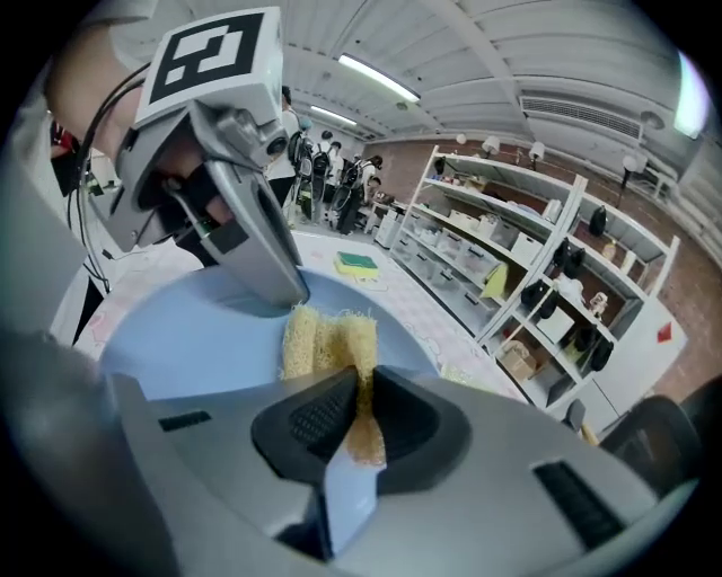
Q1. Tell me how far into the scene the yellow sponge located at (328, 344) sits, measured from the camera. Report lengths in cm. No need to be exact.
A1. The depth of the yellow sponge located at (328, 344) is 11 centimetres.

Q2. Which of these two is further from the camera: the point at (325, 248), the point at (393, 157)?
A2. Between the point at (325, 248) and the point at (393, 157), the object deeper in the scene is the point at (393, 157).

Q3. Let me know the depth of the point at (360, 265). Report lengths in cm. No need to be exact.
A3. The distance from the camera to the point at (360, 265) comes out to 38 centimetres.

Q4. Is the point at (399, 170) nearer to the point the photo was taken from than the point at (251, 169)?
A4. No

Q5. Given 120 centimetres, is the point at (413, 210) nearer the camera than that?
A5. No

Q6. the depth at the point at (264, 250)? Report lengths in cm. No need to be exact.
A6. From where the picture was taken, the point at (264, 250) is about 8 centimetres away.

